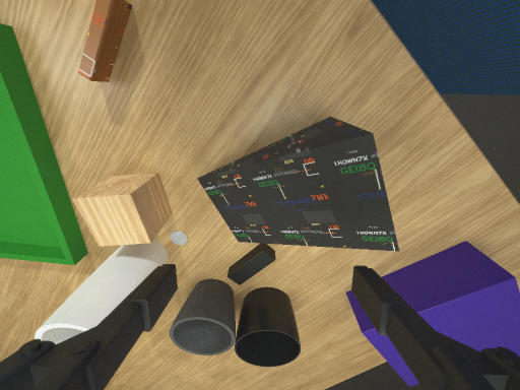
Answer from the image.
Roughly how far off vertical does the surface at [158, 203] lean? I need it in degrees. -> 0 degrees.
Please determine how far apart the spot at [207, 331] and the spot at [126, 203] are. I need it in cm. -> 20 cm.
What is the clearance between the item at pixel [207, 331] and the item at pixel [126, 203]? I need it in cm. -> 9 cm.
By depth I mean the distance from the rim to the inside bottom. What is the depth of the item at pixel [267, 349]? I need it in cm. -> 5 cm.
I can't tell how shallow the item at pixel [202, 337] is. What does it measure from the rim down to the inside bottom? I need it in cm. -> 5 cm.
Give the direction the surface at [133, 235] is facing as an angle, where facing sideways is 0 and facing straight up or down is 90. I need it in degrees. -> 90 degrees.
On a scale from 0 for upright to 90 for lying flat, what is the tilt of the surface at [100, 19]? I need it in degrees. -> 88 degrees.
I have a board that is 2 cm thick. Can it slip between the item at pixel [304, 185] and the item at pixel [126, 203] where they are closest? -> Yes.
